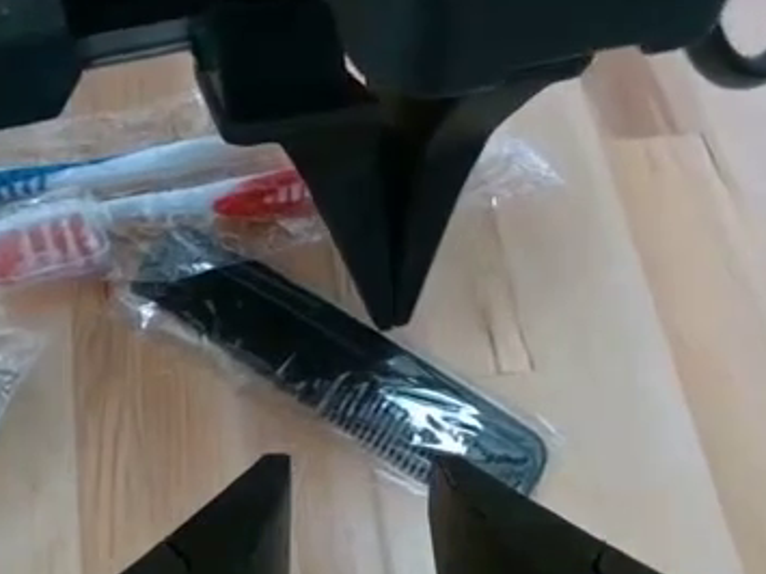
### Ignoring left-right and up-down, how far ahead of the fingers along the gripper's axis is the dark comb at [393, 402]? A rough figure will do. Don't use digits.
Eighty-five millimetres.

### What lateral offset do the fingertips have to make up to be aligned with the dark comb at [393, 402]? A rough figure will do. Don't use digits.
Right by seventeen millimetres.

